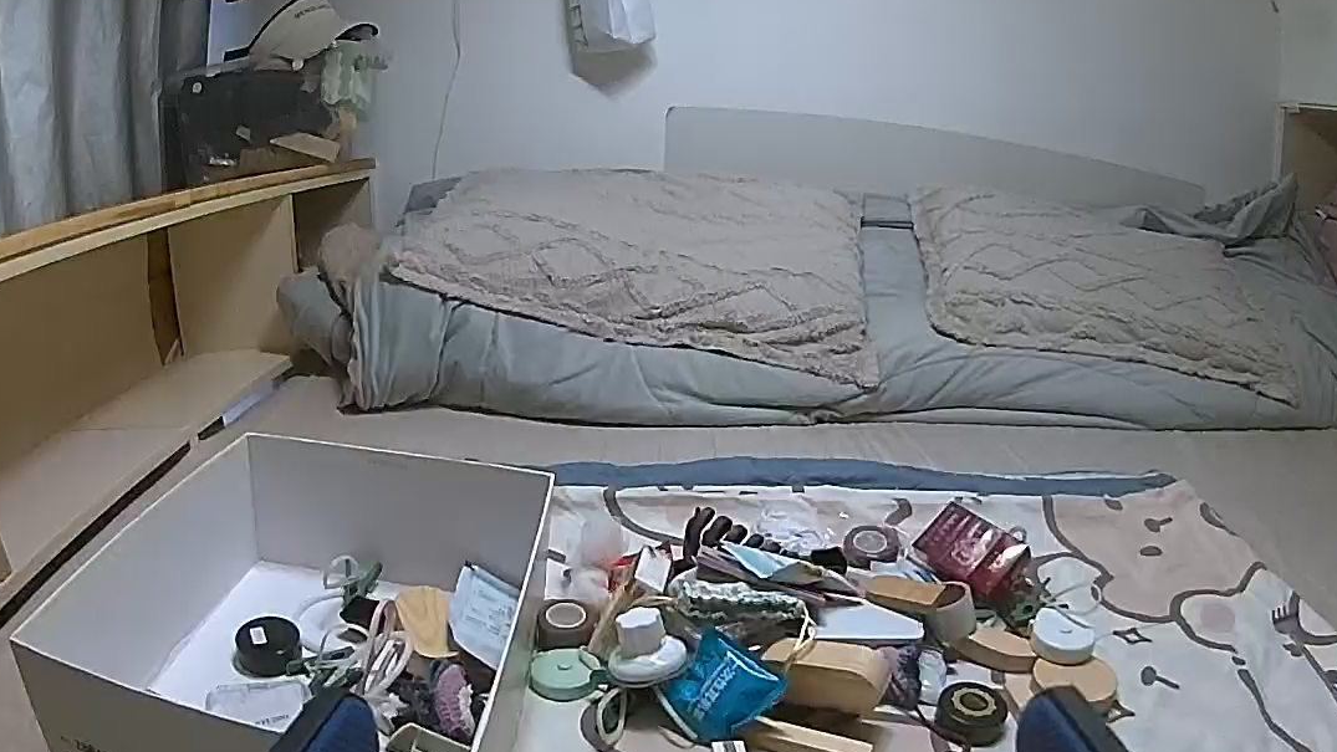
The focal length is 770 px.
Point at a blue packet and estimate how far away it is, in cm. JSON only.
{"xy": [729, 689], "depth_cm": 45.5}
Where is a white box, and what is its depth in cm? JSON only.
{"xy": [251, 526], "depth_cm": 56.2}
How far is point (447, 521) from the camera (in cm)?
57.4
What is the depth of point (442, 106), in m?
1.255
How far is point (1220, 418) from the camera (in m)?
1.003
